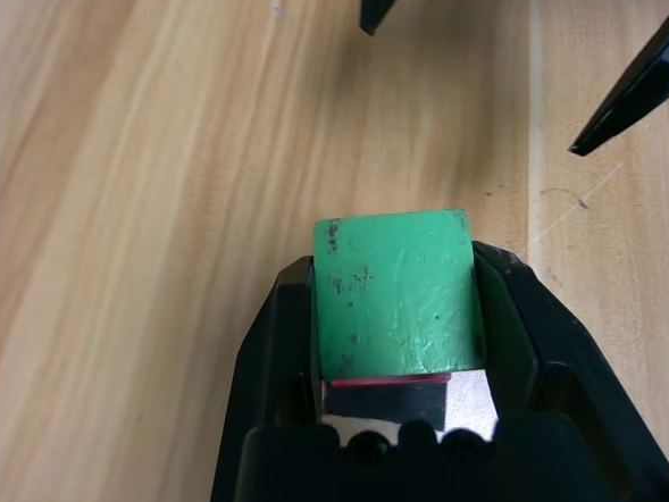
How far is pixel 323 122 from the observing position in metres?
0.230

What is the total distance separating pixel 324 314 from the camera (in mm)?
117

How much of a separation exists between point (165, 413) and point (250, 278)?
0.066 m

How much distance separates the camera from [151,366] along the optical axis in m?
0.189

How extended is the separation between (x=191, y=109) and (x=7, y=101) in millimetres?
93

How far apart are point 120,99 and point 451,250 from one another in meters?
0.196

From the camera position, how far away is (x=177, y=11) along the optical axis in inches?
9.66

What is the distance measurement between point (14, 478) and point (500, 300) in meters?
0.194

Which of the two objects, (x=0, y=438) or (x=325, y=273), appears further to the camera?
(x=0, y=438)

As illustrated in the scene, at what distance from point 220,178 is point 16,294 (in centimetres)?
10.4

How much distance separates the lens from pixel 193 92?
0.764 ft

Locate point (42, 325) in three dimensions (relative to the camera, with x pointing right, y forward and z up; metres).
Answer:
(-0.127, 0.193, -0.032)

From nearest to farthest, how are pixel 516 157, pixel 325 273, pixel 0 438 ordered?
pixel 325 273
pixel 0 438
pixel 516 157

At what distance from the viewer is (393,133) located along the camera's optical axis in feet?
0.749

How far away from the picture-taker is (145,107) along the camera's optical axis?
0.751 ft

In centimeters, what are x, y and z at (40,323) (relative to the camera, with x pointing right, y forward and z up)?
(-12.8, 19.4, -3.1)

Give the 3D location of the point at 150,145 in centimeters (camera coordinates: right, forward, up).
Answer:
(-9.2, 22.3, 5.3)

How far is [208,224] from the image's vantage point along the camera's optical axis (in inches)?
8.30

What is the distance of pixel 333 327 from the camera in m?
0.115

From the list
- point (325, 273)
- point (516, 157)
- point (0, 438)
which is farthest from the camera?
point (516, 157)

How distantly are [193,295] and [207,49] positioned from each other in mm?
135

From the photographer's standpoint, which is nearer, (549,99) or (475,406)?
(475,406)
